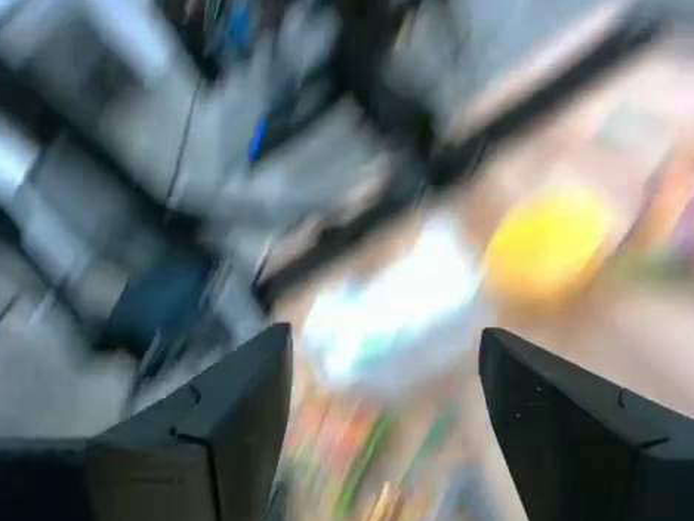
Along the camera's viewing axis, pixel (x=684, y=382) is 15.7 in out.
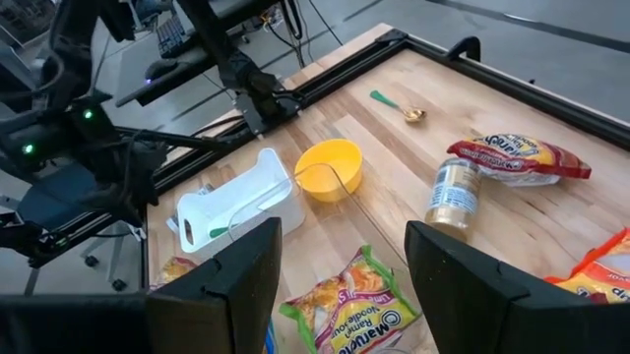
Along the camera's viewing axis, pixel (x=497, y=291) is 2.4 in out.
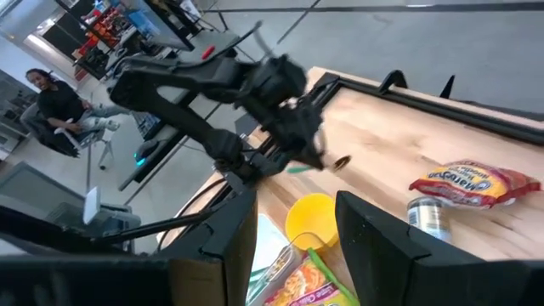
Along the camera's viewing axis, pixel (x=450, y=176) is 17.2 in out.
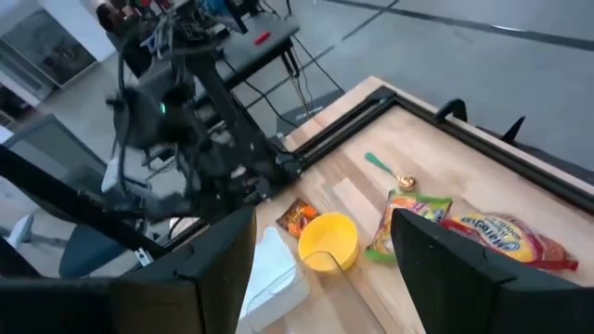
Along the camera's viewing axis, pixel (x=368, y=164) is 27.8 in out.
